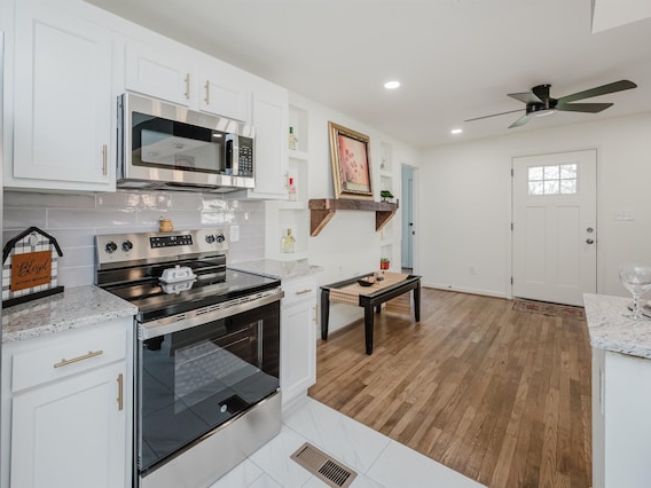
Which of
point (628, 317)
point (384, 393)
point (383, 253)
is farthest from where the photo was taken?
point (383, 253)

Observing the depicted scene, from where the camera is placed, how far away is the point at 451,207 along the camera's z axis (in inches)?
211

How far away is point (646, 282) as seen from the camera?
42.7 inches

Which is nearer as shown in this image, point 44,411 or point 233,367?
point 44,411

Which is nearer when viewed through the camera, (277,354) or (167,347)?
(167,347)

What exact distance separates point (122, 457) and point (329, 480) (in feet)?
3.10

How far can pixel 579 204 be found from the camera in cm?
430

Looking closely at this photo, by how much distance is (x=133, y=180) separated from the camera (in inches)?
62.4

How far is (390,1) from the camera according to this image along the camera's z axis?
1.79m

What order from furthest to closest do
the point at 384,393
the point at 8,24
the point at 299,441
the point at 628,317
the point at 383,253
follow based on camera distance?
the point at 383,253 > the point at 384,393 > the point at 299,441 > the point at 8,24 > the point at 628,317

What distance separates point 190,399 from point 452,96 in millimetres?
3335

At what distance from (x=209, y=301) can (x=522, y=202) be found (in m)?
4.77

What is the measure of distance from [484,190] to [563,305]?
195 cm

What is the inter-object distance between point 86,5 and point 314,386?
8.45 feet

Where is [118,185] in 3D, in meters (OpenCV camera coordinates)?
(-1.11, -0.32, 1.73)

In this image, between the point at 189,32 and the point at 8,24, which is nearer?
the point at 8,24

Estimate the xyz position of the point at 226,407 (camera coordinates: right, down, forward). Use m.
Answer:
(-0.51, 0.83, 1.64)

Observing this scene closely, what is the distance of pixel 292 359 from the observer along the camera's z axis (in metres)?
2.10

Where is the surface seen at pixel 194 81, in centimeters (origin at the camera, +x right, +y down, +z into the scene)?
(-76, -93, 185)

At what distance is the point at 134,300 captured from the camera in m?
1.44

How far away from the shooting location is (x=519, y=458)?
5.69ft

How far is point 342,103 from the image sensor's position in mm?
3355

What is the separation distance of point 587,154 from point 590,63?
2154 mm
